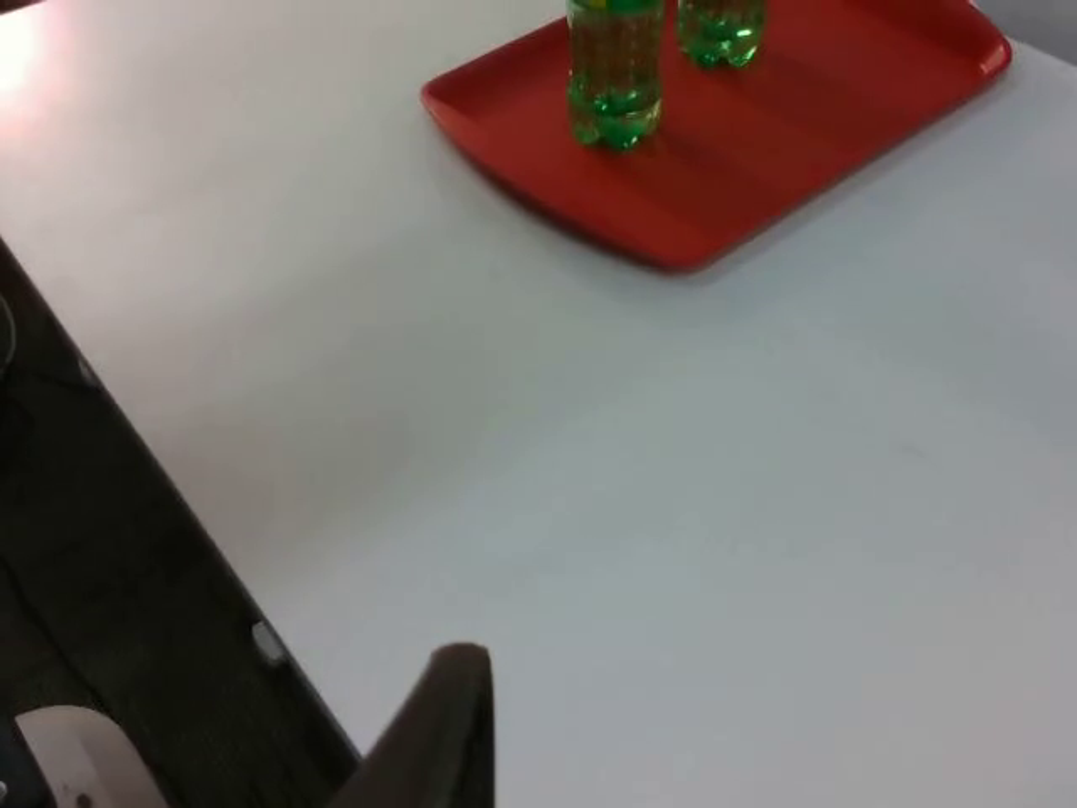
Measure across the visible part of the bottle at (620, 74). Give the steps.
Real size ≈ 5.5 cm
Endpoints: (571, 74), (658, 74)
Size in the image = 658 - 571 = 87 px
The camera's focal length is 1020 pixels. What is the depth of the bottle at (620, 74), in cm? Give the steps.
Depth = focal length * real size / size in the image = 1020 * 5.5 / 87 = 64.5 cm
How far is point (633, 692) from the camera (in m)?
0.427
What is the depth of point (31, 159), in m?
0.692
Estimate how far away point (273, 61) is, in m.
0.765
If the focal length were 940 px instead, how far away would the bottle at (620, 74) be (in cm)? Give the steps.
Depth = focal length * real size / size in the image = 940 * 5.5 / 87 = 59.4 cm
